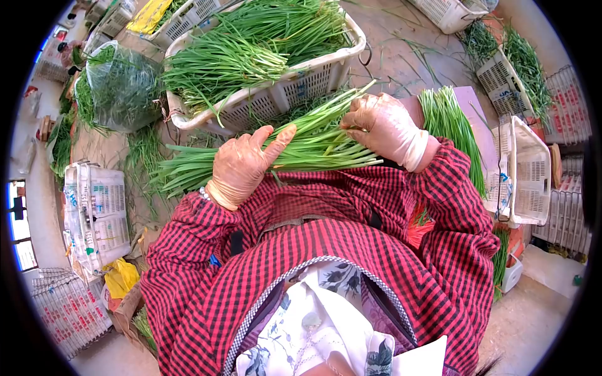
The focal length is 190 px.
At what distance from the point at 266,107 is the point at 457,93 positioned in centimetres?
73.8

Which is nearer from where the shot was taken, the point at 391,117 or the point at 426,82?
the point at 391,117

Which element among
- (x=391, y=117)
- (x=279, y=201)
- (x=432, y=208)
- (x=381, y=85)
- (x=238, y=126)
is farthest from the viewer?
(x=381, y=85)

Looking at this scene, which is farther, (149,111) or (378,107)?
(149,111)

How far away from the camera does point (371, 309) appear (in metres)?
0.152

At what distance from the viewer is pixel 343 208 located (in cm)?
41.0

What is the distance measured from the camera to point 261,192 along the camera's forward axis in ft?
1.637

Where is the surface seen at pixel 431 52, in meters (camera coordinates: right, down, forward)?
(0.753, -0.771, 0.737)

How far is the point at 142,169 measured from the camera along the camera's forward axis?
0.877 metres

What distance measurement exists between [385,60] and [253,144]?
2.987 feet

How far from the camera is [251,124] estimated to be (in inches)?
29.30

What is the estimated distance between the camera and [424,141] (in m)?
0.218

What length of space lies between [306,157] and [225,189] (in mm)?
139

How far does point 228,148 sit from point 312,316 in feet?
0.854

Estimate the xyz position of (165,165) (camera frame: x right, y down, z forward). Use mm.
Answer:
(-284, -38, 321)

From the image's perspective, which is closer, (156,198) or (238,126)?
(238,126)

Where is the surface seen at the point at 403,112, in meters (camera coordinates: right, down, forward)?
(0.146, -0.104, 0.240)

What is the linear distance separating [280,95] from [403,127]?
1.601 feet

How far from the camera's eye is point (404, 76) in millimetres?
772

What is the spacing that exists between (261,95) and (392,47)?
2.556 feet

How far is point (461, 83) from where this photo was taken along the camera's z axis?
73.5cm

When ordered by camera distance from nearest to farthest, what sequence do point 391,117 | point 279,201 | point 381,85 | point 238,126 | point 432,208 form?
point 391,117 → point 432,208 → point 279,201 → point 238,126 → point 381,85

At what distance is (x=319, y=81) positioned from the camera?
0.625 metres
